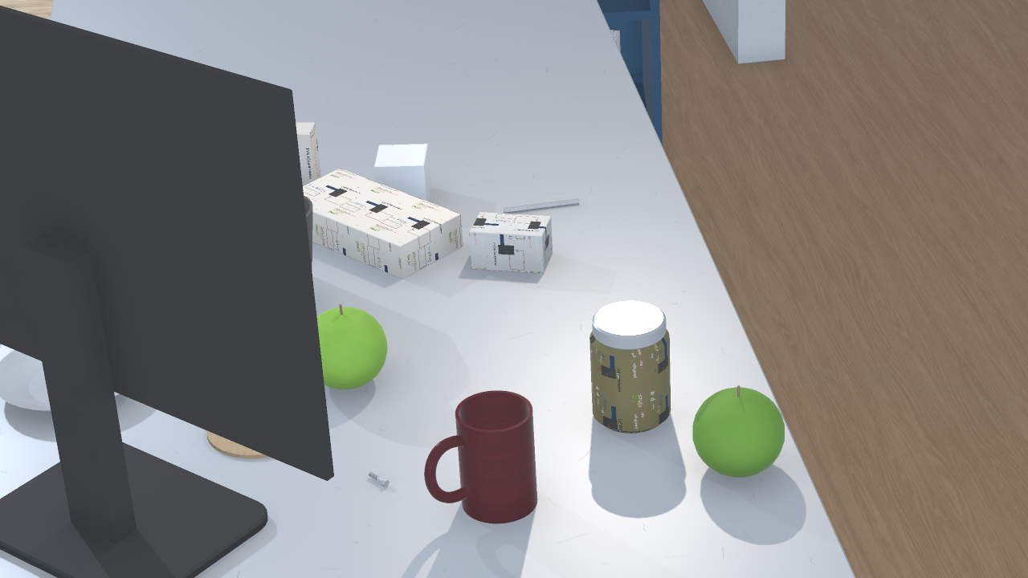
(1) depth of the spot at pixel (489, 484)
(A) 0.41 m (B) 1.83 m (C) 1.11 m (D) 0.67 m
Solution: B
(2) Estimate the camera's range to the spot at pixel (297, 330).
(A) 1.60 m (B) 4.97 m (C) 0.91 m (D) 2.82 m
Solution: A
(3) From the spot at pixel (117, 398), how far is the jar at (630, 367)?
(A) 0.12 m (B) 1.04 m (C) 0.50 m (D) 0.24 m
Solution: C
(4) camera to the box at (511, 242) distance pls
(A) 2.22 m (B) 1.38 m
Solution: A
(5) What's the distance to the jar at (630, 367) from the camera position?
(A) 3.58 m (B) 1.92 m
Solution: B
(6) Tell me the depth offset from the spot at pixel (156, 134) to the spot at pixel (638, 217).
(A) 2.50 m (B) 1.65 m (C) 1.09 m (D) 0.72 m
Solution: D
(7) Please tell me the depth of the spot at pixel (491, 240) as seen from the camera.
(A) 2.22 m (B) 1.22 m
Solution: A
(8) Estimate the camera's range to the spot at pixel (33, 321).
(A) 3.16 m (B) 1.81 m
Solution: B
